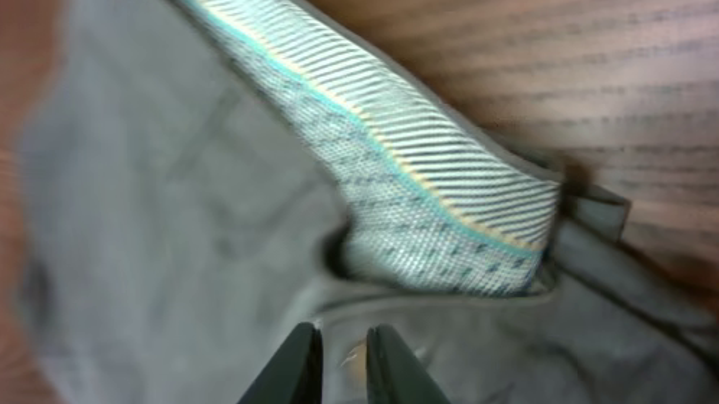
pixel (x=400, y=119) z distance from camera (mm) = 149
which nearer pixel (x=353, y=316) or pixel (x=493, y=325) = pixel (x=493, y=325)
depth reading for pixel (x=637, y=94) (mm) = 130
direct distance pixel (x=711, y=277)–pixel (x=637, y=94) (mm) = 52
pixel (x=400, y=119) distance from pixel (x=316, y=163) (mm) = 45
pixel (x=711, y=277) distance from lens (mm) = 126
pixel (x=493, y=325) / pixel (x=646, y=173) distance (mm) = 62
pixel (x=316, y=163) depth from viewpoint (mm) = 181
